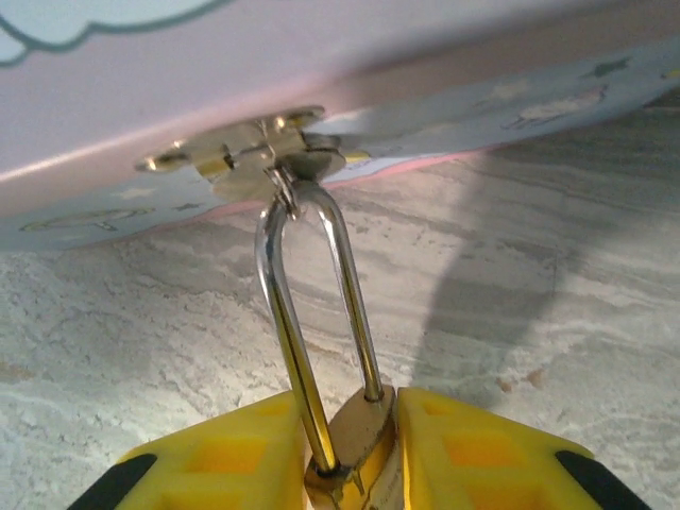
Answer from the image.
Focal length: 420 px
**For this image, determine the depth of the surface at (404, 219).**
About 4.3 in.

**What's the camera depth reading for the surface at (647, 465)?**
About 4.0 in.

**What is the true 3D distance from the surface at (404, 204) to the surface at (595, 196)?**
About 1.8 in.

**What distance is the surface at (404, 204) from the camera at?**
About 4.3 in.

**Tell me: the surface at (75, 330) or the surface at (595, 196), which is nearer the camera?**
The surface at (595, 196).

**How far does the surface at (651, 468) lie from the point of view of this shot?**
About 4.0 in.

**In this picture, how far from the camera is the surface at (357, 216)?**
About 4.3 in.

